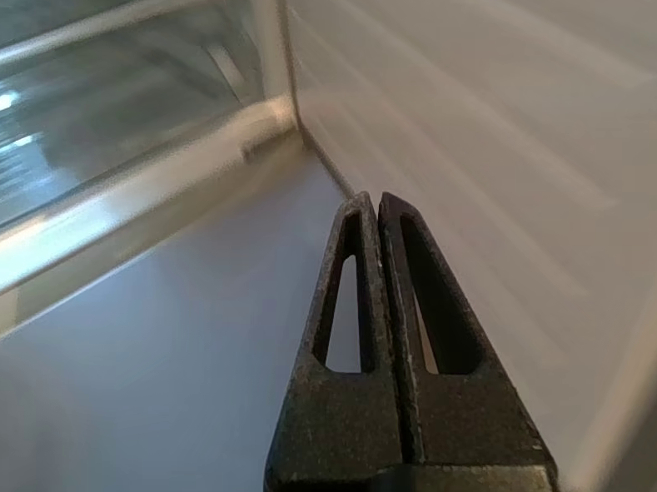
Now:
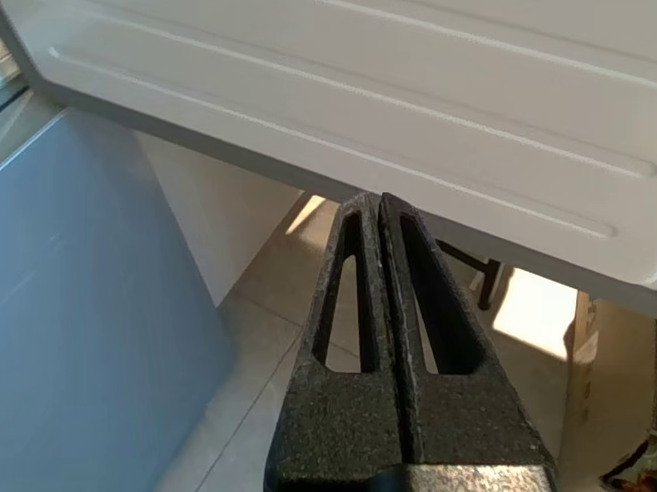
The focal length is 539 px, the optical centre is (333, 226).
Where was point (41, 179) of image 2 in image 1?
[288, 197]
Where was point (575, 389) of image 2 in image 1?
out of view
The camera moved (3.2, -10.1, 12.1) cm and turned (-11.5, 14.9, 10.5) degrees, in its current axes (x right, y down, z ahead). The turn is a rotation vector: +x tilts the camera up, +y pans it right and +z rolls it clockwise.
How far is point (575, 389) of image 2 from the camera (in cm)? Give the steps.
Same point in image 1: out of view, so can't triangulate
Depth ≈ 114.2 cm
